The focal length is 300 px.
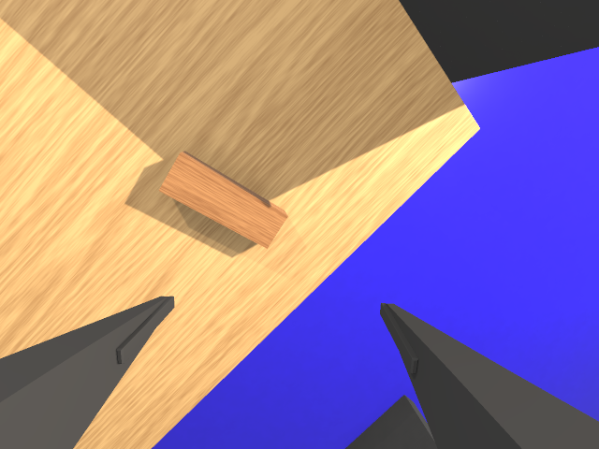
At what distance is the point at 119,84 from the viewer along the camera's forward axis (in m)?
0.358

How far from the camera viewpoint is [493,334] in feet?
5.163

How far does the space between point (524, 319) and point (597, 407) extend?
1062mm

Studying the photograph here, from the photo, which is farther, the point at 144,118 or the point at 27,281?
the point at 27,281

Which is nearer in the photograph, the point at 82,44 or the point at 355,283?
the point at 82,44

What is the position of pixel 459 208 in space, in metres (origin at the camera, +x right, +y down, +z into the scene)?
(0.700, -0.072, 1.316)

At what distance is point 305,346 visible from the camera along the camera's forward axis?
4.482 feet

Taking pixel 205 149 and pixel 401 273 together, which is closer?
pixel 205 149

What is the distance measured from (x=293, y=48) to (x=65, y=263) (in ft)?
1.359

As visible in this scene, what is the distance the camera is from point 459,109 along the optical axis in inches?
17.66

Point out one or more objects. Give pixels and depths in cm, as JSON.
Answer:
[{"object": "block", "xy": [223, 199], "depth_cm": 38.4}]

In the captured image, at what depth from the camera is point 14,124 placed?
34.9 cm

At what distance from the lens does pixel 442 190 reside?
4.183 ft

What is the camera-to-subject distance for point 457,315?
1.489m

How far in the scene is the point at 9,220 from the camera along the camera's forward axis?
0.376 metres

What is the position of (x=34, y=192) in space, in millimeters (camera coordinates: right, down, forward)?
(-329, -40, 372)

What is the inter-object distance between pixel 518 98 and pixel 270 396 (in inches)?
66.24

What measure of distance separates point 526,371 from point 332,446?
1.172m
